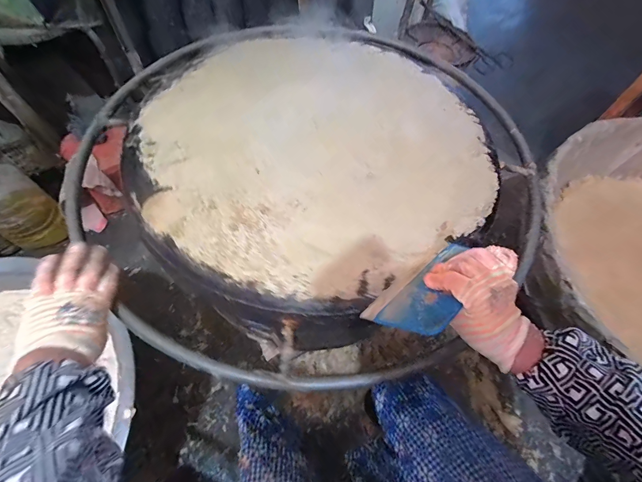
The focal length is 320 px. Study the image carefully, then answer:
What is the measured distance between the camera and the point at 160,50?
1.022m

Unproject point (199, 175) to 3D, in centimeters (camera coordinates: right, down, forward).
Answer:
(-19.3, -10.4, 50.3)

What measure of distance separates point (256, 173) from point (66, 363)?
341mm

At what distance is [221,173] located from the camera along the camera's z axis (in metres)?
0.507

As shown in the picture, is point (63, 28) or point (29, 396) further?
point (63, 28)

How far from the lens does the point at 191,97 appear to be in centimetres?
59.4

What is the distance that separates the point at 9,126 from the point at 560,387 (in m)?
1.354

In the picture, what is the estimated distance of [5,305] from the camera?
1.944ft

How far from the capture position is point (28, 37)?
0.827 meters

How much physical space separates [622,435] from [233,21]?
4.447 ft

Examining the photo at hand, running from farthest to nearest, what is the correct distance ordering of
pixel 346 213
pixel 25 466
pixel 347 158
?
pixel 347 158, pixel 346 213, pixel 25 466

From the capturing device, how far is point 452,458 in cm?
38.6

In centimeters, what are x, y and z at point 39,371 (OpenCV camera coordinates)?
(-24.4, 11.3, 27.6)

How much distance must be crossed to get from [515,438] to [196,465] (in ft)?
2.619

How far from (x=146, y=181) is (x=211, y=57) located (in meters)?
0.341

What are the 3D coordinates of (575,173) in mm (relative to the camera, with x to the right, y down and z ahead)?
(658, -176, 827)

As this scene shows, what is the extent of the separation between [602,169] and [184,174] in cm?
98.7

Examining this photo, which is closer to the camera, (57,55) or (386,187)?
(386,187)

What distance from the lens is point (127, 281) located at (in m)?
0.979

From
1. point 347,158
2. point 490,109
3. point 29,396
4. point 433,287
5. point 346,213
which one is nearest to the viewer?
point 29,396

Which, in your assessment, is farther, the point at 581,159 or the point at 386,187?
the point at 581,159

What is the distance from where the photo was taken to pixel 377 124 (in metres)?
0.589

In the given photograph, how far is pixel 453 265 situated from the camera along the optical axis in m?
0.367
